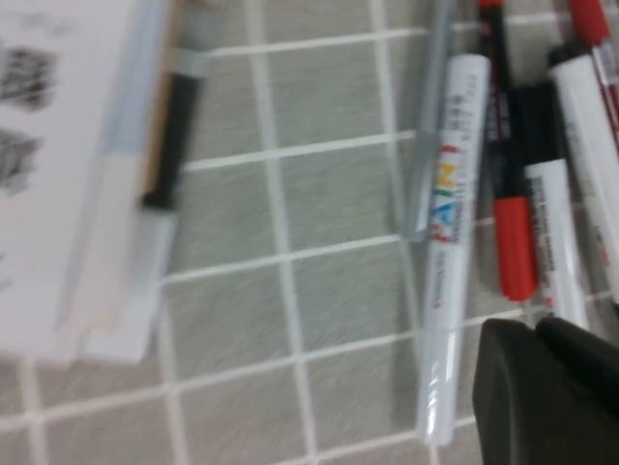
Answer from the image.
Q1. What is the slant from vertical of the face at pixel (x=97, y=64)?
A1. roughly 87°

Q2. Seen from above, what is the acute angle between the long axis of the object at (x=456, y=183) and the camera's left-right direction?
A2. roughly 84°

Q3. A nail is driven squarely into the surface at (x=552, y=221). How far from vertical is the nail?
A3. roughly 29°

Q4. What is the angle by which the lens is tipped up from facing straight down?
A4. roughly 10°

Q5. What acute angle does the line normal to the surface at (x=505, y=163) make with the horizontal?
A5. roughly 78°

